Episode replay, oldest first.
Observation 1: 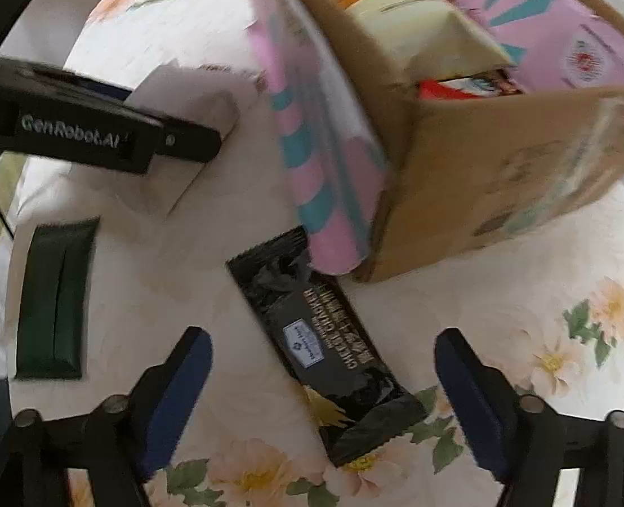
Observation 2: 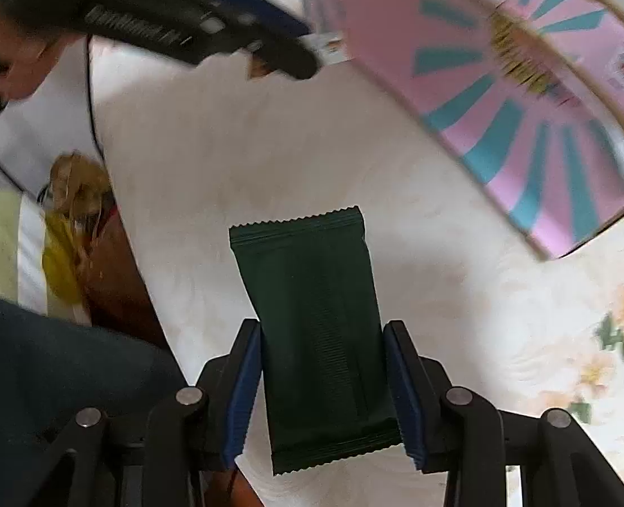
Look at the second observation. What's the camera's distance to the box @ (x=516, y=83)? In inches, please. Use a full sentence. The image puts the box @ (x=516, y=83) at a depth of 5.1 inches.
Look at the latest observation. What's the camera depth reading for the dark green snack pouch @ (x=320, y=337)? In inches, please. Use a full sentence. The distance between the camera and the dark green snack pouch @ (x=320, y=337) comes out to 4.5 inches.
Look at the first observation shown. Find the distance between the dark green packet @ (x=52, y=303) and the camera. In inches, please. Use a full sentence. In camera coordinates, the dark green packet @ (x=52, y=303) has a depth of 5.6 inches.
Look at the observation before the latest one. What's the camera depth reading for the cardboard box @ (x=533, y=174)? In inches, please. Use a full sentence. The distance between the camera and the cardboard box @ (x=533, y=174) comes out to 3.5 inches.
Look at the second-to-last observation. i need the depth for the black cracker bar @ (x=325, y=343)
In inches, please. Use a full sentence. In camera coordinates, the black cracker bar @ (x=325, y=343) has a depth of 5.1 inches.
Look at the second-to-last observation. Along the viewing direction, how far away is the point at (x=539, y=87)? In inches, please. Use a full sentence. In camera coordinates, the point at (x=539, y=87) has a depth of 6.5 inches.
